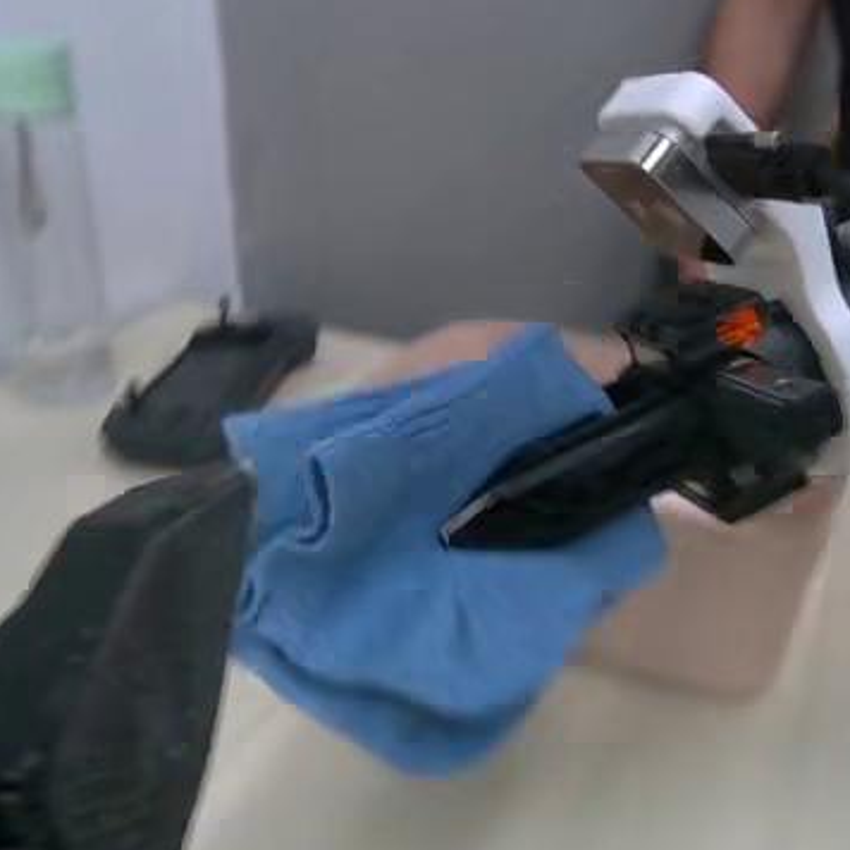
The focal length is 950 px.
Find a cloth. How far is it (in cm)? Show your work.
Location: (421, 648)
Endpoints: (386, 391), (493, 748)
Span in the image = √((493 - 386)² + (748 - 391)²) = 373 px
Real span ≈ 8.5 cm
Distance = focal length · real span / span in the image = 950 · 8.5 / 373 = 21.6 cm
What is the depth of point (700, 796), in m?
0.362
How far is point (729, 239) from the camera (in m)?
0.232
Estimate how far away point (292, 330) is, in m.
0.721
